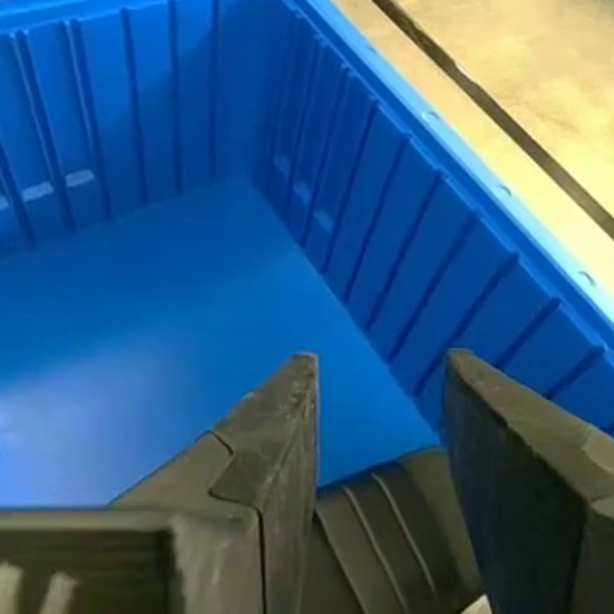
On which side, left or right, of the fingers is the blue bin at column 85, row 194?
left
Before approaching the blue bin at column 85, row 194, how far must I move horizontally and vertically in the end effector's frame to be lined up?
0.202 m to the left, 0.058 m down
